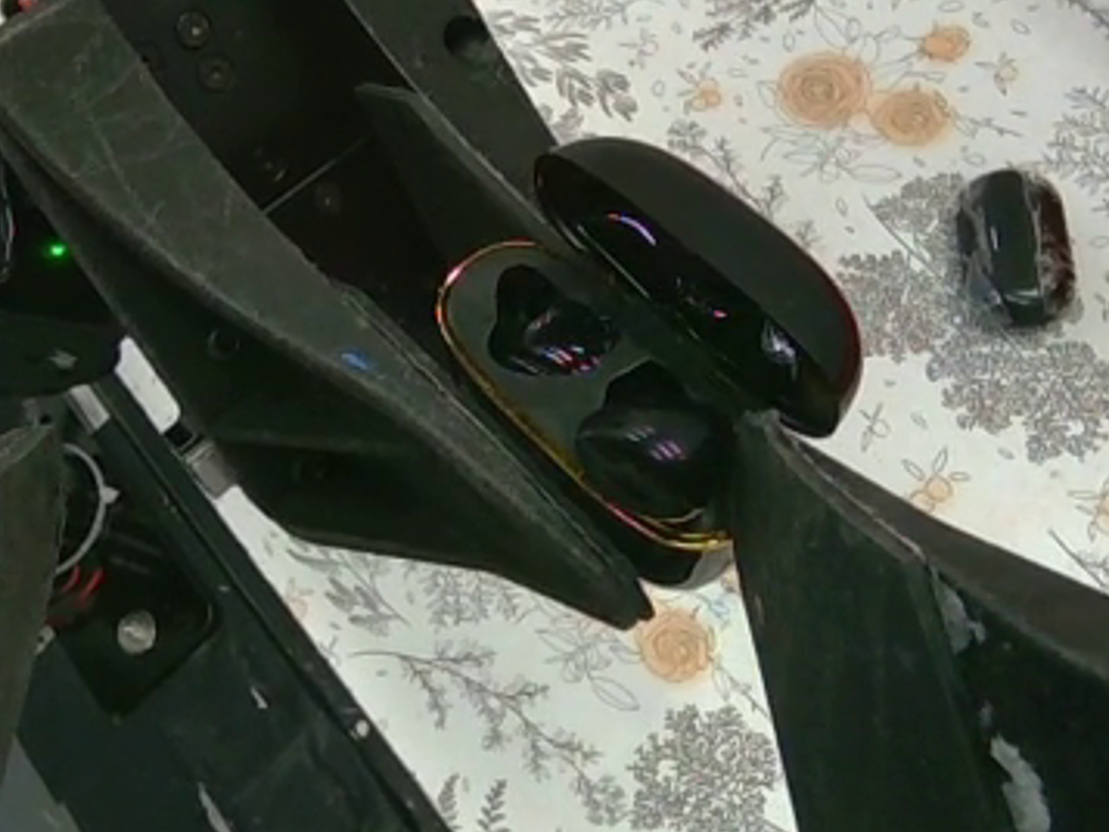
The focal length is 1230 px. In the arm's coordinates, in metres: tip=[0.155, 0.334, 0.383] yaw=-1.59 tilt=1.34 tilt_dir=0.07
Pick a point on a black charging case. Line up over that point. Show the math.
Black charging case: at (675, 293)
Spot straight below the gripper: (463, 512)
Gap right in the picture ≈ 0.035 m
Gap up in the picture ≈ 0.024 m
Picture right, in the arm's axes = (cos(yaw), sin(yaw)) = (cos(-1.59), sin(-1.59)) = (-0.019, -1.000)
Picture up, in the arm's axes = (-sin(yaw), cos(yaw)) = (1.000, -0.019)
Move = gap right × picture right + gap up × picture up = 0.035 × (-0.019, -1.000) + 0.024 × (1.000, -0.019) = (0.023, -0.035) m
Goal = tip + move = (0.155, 0.334) + (0.023, -0.035) = (0.178, 0.299) m
Distance to move = √(0.023² + (-0.035)²) = 0.042 m
Lined up to begin with (within 0.02 m)? 0.042 ≥ 0.02, so no
